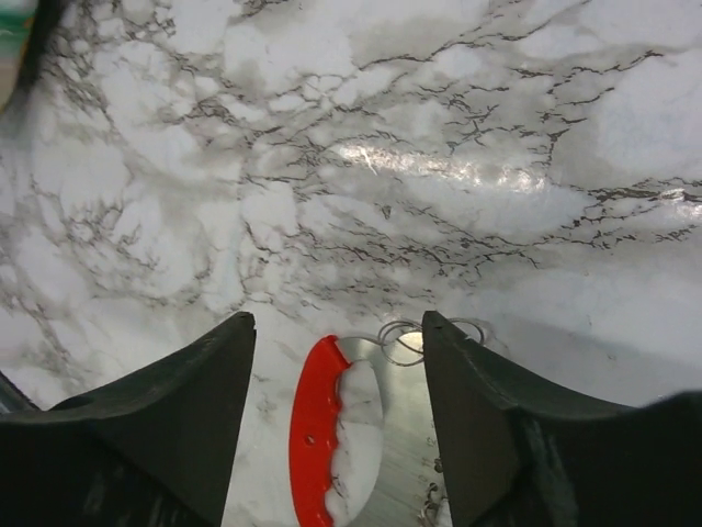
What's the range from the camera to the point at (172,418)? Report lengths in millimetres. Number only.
83
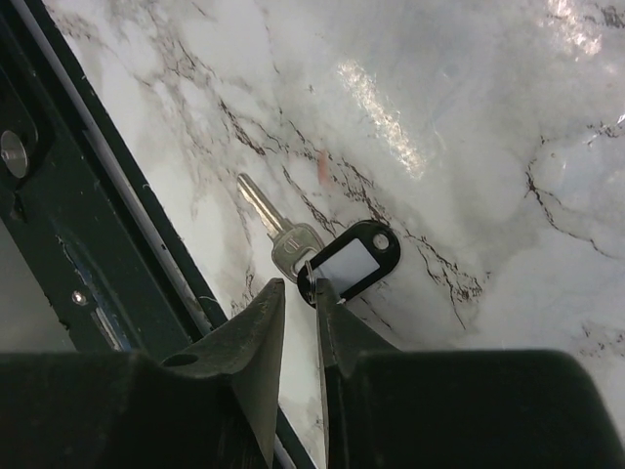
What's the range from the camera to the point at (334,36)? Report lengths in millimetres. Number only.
130
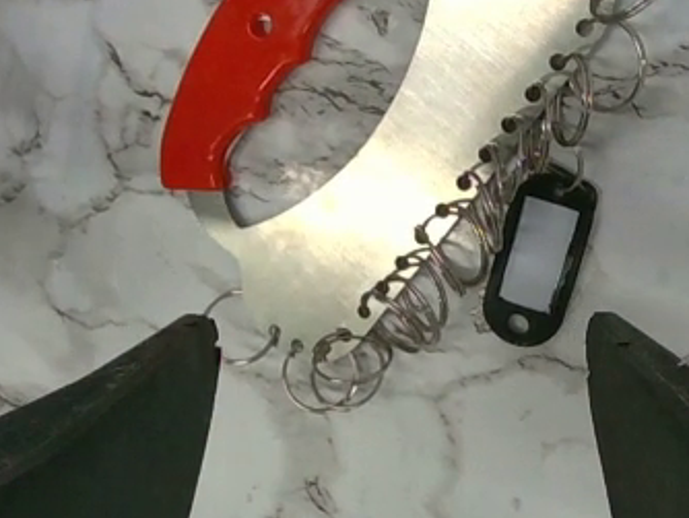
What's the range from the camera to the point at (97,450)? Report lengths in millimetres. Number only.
100
